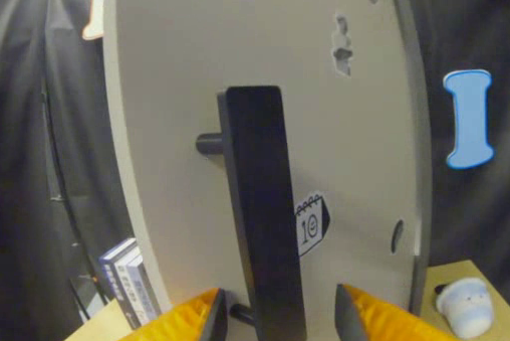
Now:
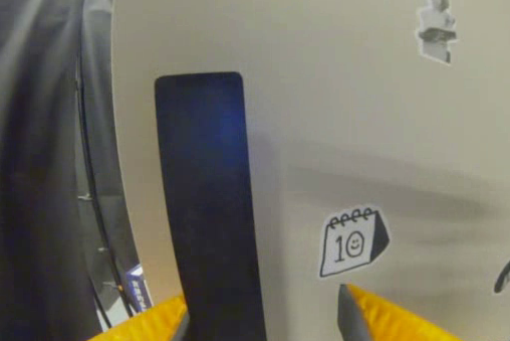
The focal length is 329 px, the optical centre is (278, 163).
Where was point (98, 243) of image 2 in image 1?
[72, 240]
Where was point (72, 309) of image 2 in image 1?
[54, 302]
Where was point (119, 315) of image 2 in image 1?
[97, 306]
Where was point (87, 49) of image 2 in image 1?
[52, 65]
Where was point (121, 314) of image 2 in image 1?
[99, 305]
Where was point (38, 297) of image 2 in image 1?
[24, 292]
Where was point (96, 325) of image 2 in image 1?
[76, 316]
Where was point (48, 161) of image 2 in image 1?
[24, 168]
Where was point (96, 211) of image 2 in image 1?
[68, 211]
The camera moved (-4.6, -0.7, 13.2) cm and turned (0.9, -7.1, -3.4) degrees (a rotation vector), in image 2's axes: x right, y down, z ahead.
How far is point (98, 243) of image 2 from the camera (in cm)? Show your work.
In image 1: (72, 240)
Lens distortion: too large to triangulate
Depth ≈ 85.6 cm
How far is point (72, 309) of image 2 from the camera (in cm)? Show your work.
In image 1: (54, 302)
Lens distortion: too large to triangulate
Depth ≈ 75.2 cm
